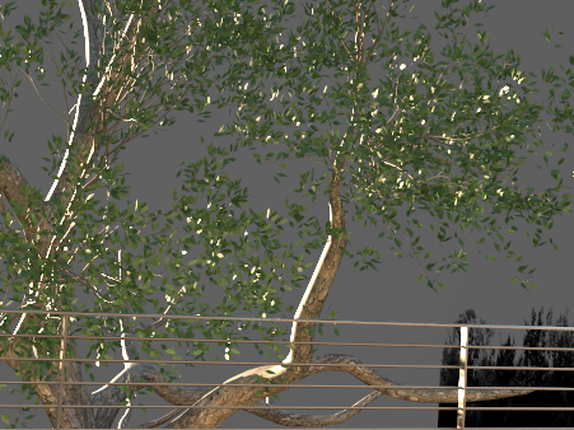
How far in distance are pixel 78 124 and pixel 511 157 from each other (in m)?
5.82

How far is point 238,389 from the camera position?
11.1 m

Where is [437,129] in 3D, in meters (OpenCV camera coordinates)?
(1.02, -0.59, 7.65)

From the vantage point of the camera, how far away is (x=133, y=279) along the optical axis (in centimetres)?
716

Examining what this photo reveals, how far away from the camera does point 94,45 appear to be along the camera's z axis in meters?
13.0

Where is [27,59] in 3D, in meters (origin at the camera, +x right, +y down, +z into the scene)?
(-1.71, -1.03, 7.31)

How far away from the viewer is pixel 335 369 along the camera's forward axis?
38.9 feet

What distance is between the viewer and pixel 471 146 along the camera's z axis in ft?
24.1

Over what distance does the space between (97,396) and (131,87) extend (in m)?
5.64

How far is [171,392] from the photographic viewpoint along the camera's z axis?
13705 mm

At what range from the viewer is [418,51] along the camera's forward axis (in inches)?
282

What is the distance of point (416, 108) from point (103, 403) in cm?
721

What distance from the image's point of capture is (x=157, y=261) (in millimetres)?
6932

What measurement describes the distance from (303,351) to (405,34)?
12.6 ft

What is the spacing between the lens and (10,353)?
9.88 metres

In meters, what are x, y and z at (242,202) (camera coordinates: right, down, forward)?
(-0.32, -0.09, 8.11)

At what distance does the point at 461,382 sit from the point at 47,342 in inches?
116
